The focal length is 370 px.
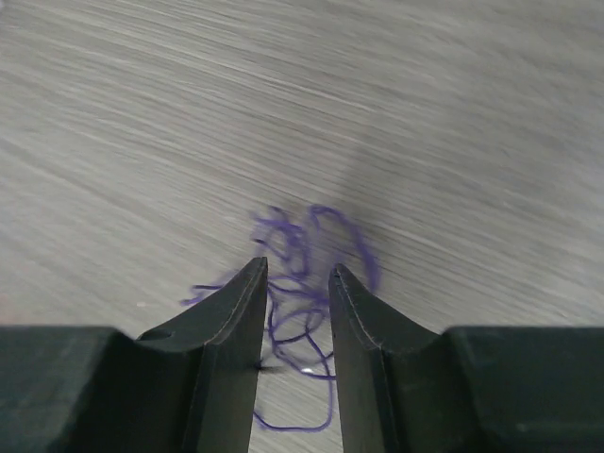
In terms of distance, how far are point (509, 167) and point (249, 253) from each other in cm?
13.8

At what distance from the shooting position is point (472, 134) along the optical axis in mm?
171

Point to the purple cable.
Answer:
[301, 271]

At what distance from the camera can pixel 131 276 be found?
0.235 m

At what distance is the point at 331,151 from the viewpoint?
19.2 cm

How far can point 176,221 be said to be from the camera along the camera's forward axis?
22.3 cm

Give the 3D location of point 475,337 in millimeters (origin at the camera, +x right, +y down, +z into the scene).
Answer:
(16, 10, 35)

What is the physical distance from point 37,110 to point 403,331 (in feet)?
0.939

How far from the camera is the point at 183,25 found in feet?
0.700

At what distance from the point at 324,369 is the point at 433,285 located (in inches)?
2.92

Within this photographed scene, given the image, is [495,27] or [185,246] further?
[185,246]

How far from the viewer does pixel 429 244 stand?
180 mm

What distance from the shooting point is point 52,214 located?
9.95 inches

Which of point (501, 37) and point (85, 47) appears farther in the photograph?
point (85, 47)

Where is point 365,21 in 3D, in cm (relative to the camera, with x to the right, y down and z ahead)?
(3.1, -10.2, 18.3)

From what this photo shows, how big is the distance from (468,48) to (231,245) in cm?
15.6

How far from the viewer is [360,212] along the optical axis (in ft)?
0.620
